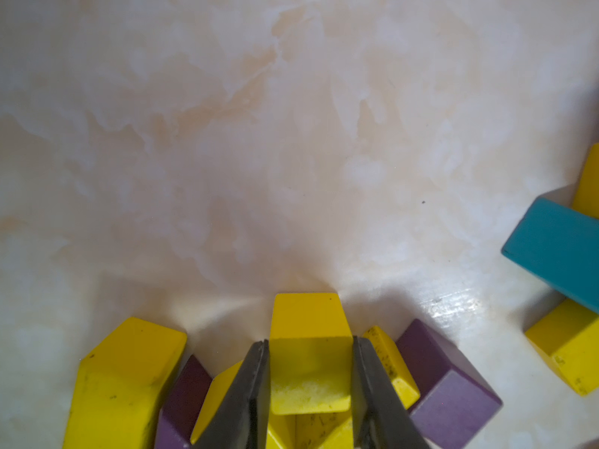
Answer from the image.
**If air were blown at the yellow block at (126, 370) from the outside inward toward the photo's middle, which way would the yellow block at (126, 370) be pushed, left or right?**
right

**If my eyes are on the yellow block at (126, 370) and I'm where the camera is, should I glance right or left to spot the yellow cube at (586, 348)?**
right

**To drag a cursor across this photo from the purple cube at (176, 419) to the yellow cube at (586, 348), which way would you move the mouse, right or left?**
right

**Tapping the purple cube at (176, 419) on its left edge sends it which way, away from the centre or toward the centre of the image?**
toward the centre

